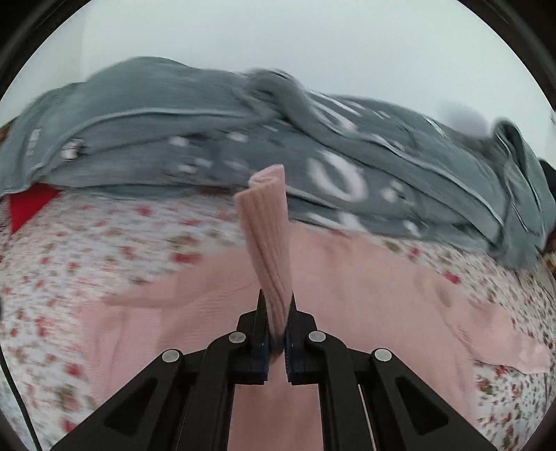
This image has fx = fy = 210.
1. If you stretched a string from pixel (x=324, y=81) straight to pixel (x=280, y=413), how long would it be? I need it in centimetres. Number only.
69.0
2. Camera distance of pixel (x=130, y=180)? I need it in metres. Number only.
0.324
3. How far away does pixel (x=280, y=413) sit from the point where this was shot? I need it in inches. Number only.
5.6
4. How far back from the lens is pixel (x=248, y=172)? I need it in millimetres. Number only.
306
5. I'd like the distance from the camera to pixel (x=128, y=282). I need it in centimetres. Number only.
22.8
